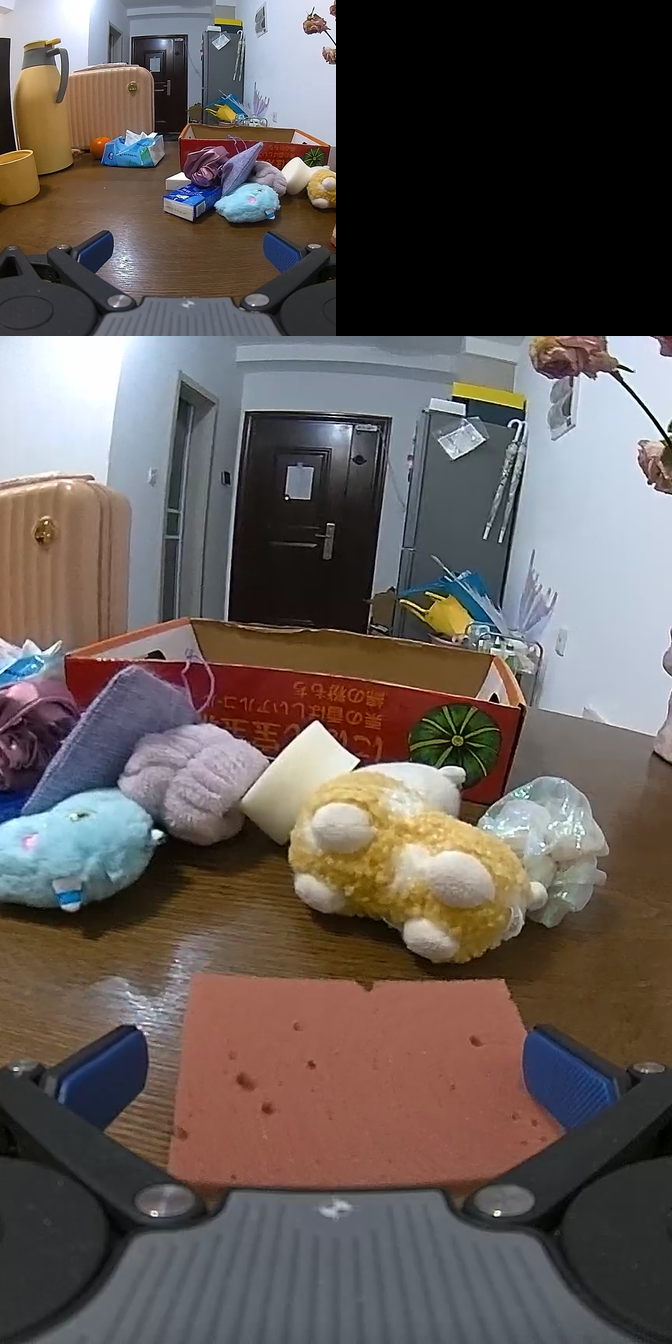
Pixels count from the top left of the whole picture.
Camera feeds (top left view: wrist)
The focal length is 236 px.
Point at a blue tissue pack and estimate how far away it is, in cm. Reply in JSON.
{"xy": [190, 200], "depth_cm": 30.5}
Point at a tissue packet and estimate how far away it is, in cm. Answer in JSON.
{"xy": [135, 151], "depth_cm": 50.6}
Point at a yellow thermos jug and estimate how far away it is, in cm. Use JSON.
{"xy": [42, 106], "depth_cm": 41.6}
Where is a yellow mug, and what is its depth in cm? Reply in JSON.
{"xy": [10, 178], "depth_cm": 30.9}
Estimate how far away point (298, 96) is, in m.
1.485
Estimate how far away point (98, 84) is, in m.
0.570
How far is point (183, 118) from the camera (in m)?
4.793
